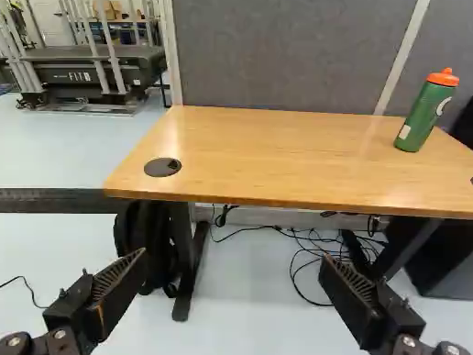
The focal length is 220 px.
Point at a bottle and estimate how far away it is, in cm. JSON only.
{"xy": [425, 115], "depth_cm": 57.9}
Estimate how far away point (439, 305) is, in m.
0.972
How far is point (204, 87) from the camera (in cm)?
88.7
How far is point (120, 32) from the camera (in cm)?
458.2
